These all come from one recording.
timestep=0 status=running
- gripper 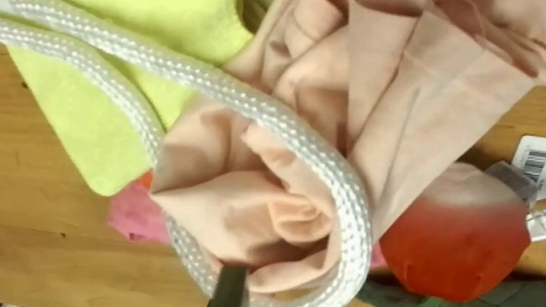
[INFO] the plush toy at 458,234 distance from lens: 0.30 m
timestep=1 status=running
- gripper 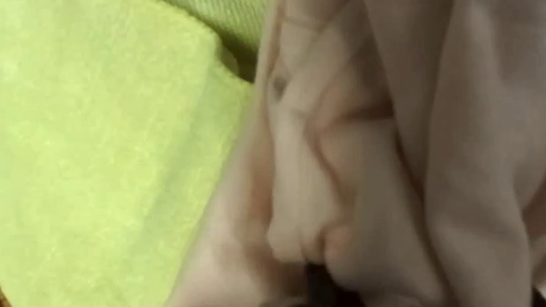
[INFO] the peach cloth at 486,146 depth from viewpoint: 0.13 m
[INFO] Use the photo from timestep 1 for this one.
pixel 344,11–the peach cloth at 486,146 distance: 0.05 m
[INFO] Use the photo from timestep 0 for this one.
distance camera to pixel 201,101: 0.29 m
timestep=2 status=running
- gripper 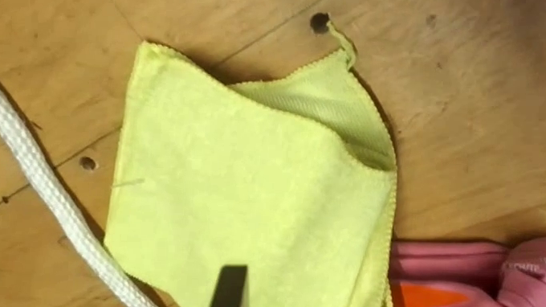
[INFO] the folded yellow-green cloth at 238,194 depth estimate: 0.30 m
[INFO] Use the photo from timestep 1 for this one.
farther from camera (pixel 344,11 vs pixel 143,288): pixel 143,288
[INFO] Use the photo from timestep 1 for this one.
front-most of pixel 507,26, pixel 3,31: pixel 507,26
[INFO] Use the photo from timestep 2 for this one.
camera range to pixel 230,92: 0.27 m
